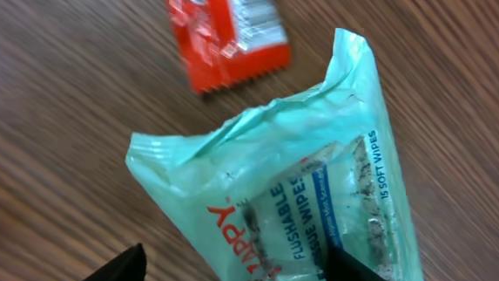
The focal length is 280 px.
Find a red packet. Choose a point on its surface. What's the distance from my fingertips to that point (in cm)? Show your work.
Where the fingertips would meet: pixel (235, 260), depth ~ 9.5 cm
Red packet: pixel (225, 39), depth ~ 8.5 cm
Forward = object depth - fingertip depth = 8.5 - 9.5 = -1.0 cm
Right of the fingertips ~ -0.3 cm
Down from the fingertips ~ -7.0 cm
Total distance = sqrt(forward**2 + right**2 + down**2) = sqrt((-1.0)**2 + (-0.3)**2 + (-7.0)**2) = 7.1 cm
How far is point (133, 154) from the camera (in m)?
0.095
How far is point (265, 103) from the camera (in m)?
0.101
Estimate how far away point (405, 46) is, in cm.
9.9
